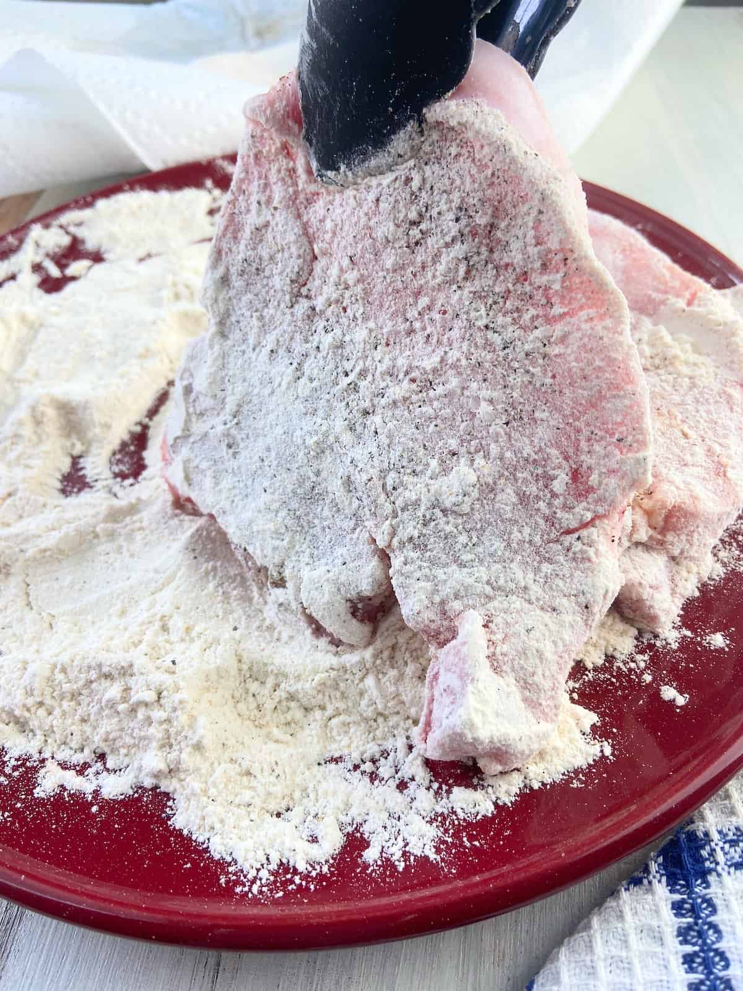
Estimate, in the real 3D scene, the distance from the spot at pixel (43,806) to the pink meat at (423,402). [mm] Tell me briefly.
Just about 117 millimeters.

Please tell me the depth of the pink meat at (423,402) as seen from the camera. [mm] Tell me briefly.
Looks like 274 millimeters.

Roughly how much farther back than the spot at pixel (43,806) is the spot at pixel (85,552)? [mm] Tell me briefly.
Roughly 51 millimeters farther from the camera.

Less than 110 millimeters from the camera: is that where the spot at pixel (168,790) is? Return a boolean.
False

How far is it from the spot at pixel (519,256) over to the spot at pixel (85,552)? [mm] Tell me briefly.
They're about 134 millimeters apart.

